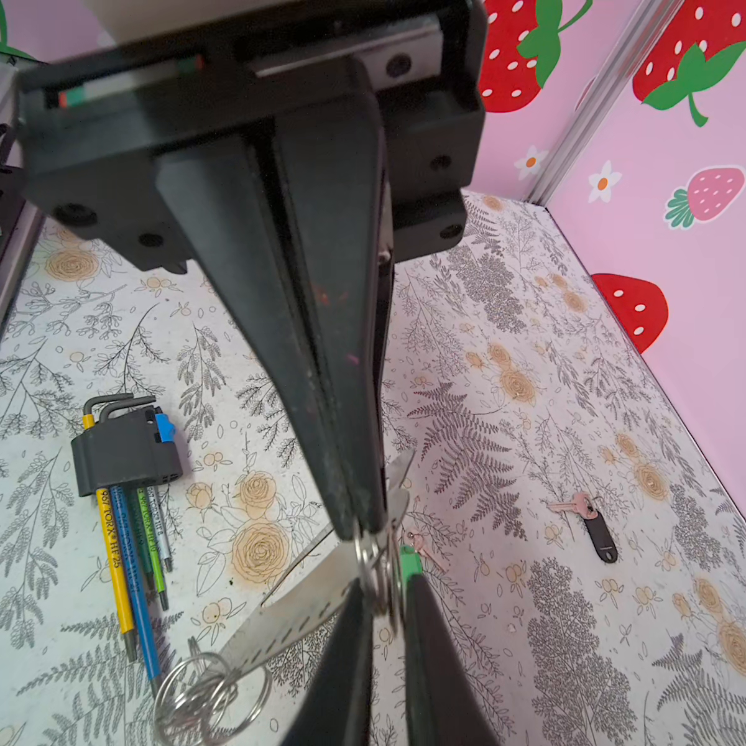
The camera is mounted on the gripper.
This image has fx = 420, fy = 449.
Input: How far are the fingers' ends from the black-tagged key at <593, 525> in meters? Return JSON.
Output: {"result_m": 0.372}
